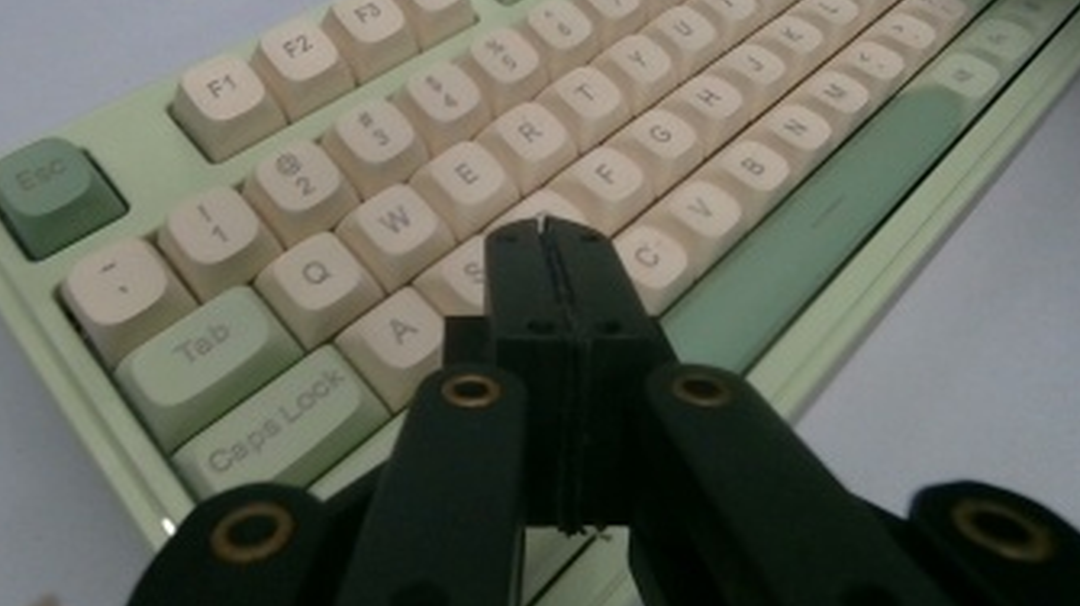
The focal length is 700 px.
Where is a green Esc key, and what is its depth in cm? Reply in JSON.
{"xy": [56, 198], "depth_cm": 12.7}
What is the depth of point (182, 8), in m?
0.21
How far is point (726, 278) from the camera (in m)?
0.14
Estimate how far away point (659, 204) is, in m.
0.15
